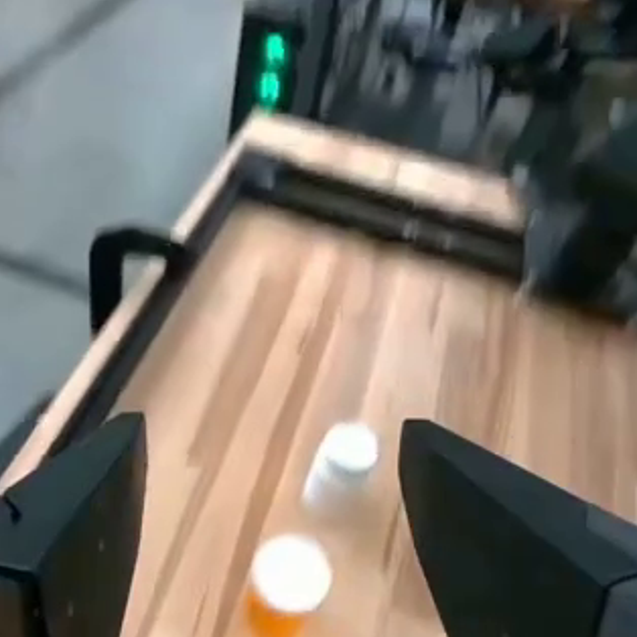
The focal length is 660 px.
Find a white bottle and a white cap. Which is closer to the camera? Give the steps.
White bottle: pixel (343, 465), depth ≈ 42.4 cm
White cap: pixel (289, 569), depth ≈ 37.4 cm
Comparison: 37.4 < 42.4
Closer: white cap
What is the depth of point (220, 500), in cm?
47.2
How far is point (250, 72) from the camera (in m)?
2.175
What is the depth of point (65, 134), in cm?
229.3
